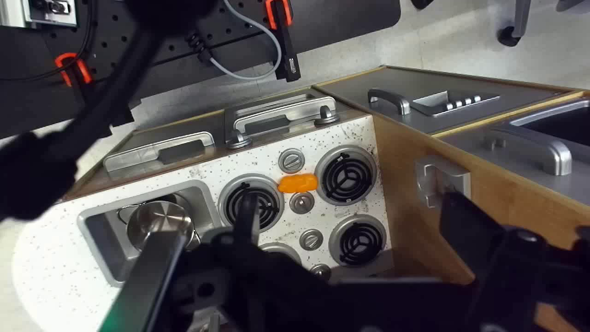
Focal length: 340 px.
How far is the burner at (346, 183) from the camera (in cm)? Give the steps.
True span ~ 12.1 cm
Endpoints: (346, 145), (346, 204)
Apparent span = 204 - 145 = 59 px
Depth = focal length * true span / apparent span = 340 * 12.1 / 59 = 69.7 cm
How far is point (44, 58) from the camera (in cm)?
48.8
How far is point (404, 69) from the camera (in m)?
0.98
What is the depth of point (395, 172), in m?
0.61
